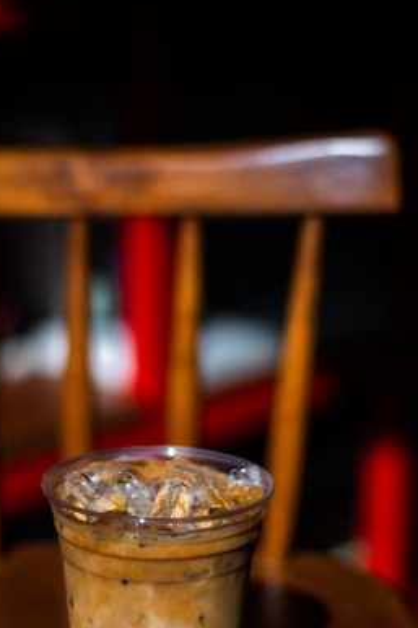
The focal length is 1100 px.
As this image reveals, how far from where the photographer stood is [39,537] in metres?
2.18

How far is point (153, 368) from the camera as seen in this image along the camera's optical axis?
1882mm

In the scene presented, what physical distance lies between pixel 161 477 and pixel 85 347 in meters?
0.44

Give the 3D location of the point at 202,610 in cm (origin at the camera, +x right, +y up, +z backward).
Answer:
(0, -16, -58)

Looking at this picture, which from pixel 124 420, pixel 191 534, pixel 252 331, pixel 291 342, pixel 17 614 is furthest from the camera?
pixel 252 331

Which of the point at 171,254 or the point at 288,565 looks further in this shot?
the point at 171,254

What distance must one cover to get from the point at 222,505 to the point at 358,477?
2.33 metres

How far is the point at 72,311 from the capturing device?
1042 mm

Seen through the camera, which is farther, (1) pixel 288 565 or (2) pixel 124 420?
(2) pixel 124 420

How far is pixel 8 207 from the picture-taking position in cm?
102

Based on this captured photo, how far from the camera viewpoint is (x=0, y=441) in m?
1.68

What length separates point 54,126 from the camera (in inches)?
81.4

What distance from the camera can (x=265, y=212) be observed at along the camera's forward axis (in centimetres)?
104

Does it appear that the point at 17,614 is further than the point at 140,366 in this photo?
No

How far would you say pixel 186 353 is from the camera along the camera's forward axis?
3.51 feet

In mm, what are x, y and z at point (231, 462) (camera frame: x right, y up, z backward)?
(14, -90, -665)

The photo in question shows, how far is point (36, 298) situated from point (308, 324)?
1.28m

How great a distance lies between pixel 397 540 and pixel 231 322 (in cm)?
58

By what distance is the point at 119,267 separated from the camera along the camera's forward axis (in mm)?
2141

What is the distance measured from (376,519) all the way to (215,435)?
59 cm

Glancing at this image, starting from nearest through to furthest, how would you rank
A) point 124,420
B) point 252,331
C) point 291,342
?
1. point 291,342
2. point 124,420
3. point 252,331

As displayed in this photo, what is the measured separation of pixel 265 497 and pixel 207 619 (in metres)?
0.07

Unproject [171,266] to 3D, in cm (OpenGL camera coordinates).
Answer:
(-6, 8, -187)
